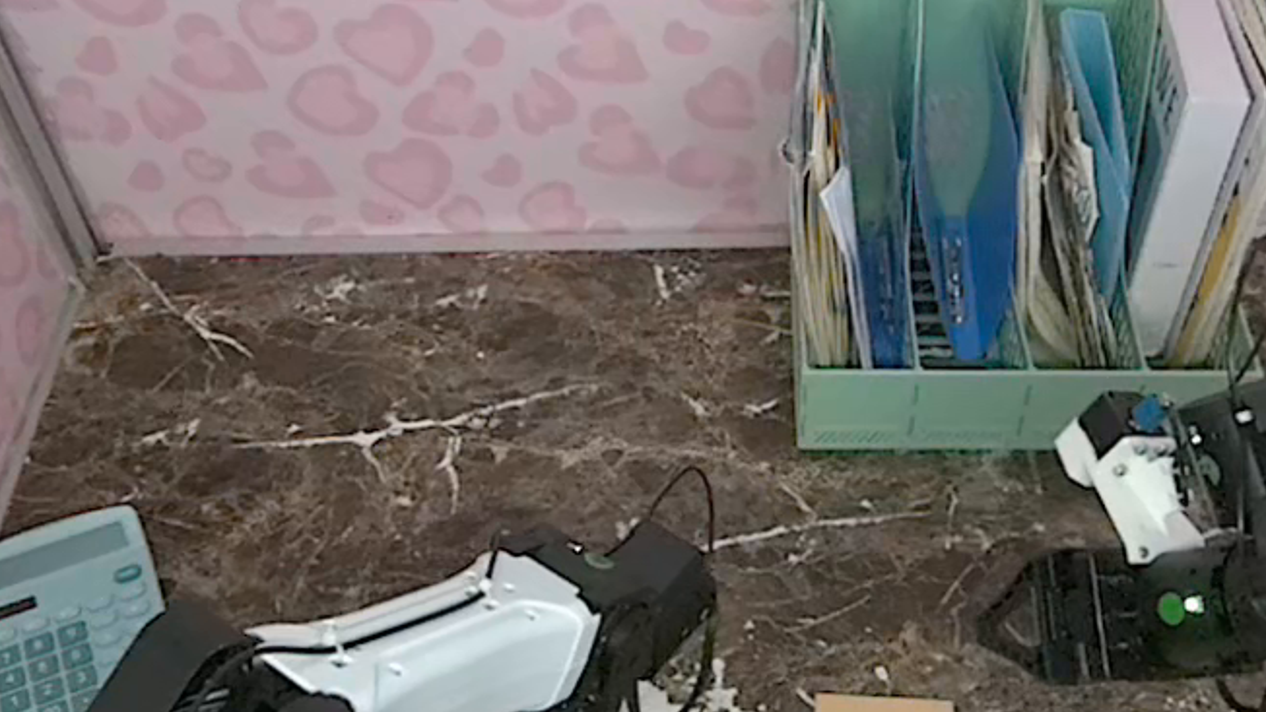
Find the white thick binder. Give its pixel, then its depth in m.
(1191, 274), 1.063 m
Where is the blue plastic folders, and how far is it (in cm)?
(950, 264), 118.5 cm
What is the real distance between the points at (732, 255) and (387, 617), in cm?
69.5
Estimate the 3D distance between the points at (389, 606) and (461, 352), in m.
0.585
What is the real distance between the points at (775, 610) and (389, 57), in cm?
52.3
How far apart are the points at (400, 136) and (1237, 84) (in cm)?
64.4
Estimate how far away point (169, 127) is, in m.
1.186
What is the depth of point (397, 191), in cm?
123.9
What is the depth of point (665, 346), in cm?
116.8
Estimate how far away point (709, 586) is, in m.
0.809
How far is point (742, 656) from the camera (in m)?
0.986
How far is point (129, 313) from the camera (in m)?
1.196
